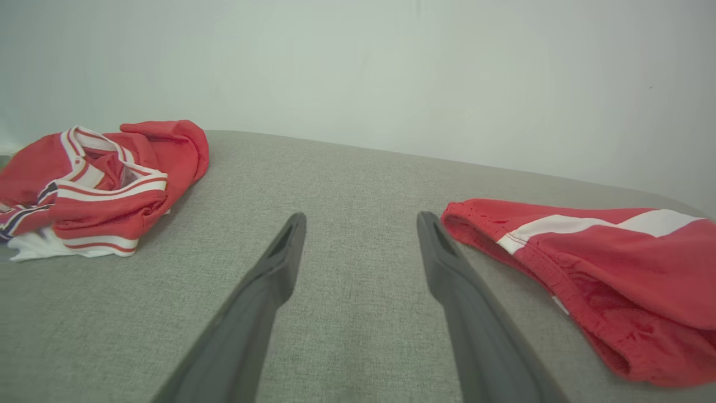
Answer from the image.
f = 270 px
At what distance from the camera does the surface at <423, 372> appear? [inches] 7.1
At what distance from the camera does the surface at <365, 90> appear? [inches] 23.6
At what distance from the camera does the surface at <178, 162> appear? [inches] 12.4
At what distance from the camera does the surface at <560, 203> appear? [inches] 15.2
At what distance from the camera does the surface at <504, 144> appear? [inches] 25.6
